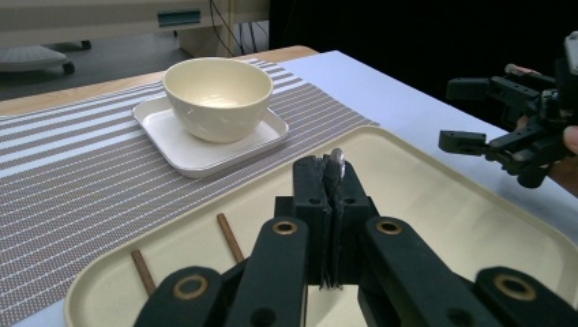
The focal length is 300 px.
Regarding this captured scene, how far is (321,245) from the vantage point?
81 mm

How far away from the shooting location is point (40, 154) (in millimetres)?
299

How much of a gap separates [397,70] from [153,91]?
3.569ft

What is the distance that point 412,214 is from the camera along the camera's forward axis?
30.6 cm

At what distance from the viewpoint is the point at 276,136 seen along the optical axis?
0.372 metres

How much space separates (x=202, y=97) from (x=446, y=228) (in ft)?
1.035

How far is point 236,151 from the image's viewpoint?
13.44 inches

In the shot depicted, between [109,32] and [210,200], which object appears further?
[109,32]

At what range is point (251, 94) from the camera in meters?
0.377

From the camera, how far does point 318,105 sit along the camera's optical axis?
0.456 m

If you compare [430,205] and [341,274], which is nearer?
[341,274]

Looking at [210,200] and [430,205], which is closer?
[210,200]

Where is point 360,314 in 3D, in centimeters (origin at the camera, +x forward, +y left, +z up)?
(22.1, -5.3, -11.3)

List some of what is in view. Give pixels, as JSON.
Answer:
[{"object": "spoon", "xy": [334, 161]}]

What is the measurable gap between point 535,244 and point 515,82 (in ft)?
0.568

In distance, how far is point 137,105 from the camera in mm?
387

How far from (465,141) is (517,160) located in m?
0.044

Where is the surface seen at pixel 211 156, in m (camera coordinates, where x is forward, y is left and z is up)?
(0.331, 0.087, 0.008)
